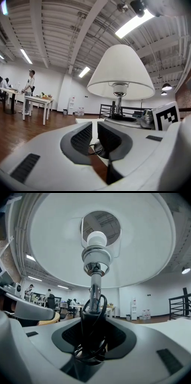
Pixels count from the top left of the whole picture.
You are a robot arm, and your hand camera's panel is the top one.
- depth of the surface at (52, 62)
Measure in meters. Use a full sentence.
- From the lens, the surface at (52, 62) is about 2.512 meters away.
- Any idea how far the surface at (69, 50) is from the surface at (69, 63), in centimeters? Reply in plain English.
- Straight-line distance, the surface at (69, 50) to the surface at (69, 63): 66.9 centimeters.
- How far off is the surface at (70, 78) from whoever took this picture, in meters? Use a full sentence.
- The distance between the lens and the surface at (70, 78) is 3.245 meters.
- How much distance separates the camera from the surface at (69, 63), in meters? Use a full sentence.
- The distance between the lens and the surface at (69, 63) is 2.361 meters.
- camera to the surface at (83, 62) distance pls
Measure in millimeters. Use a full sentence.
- Along the camera's viewing axis, the surface at (83, 62) is 2518 millimeters out.
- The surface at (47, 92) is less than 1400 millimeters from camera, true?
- no
